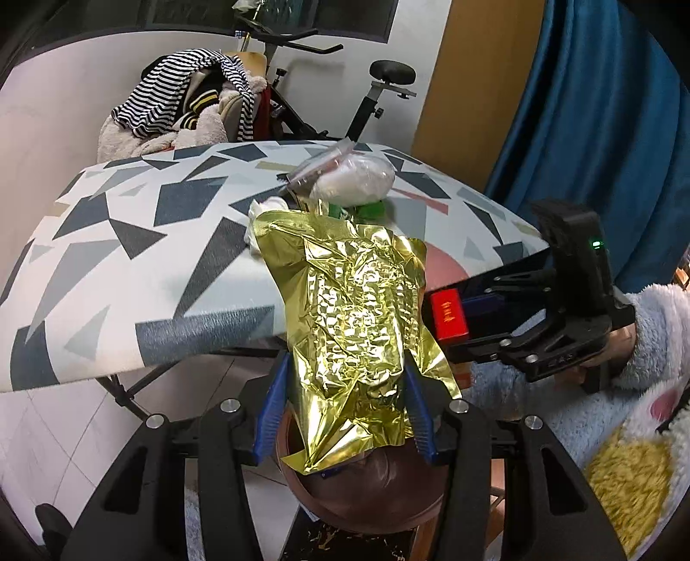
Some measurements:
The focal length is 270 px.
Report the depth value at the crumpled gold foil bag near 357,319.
11.8 centimeters.
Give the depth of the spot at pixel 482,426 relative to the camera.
6.3 centimeters.
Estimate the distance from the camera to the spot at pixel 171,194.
31.9 centimeters.
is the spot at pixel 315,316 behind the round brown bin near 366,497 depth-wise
No.
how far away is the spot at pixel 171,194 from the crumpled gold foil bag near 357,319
36.4 centimeters.
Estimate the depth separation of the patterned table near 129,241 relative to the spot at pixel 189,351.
5.9 centimeters.
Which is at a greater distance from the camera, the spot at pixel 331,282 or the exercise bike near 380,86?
The exercise bike near 380,86.
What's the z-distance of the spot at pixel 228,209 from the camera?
30.6 centimeters.
